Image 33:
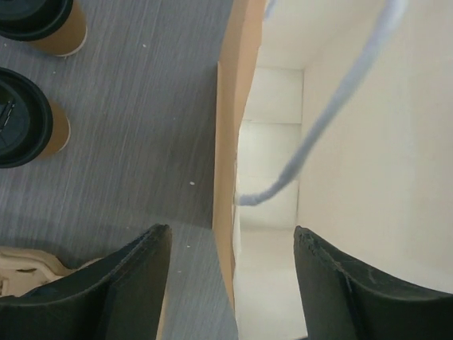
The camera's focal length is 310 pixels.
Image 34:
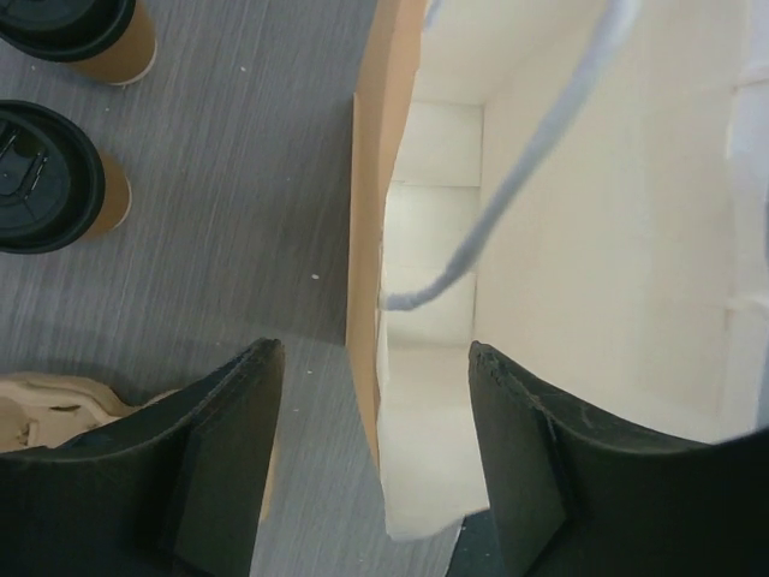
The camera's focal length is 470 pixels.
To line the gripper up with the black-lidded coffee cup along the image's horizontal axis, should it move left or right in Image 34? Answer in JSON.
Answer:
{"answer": "left"}
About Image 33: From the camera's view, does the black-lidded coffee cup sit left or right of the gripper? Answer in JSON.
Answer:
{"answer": "left"}
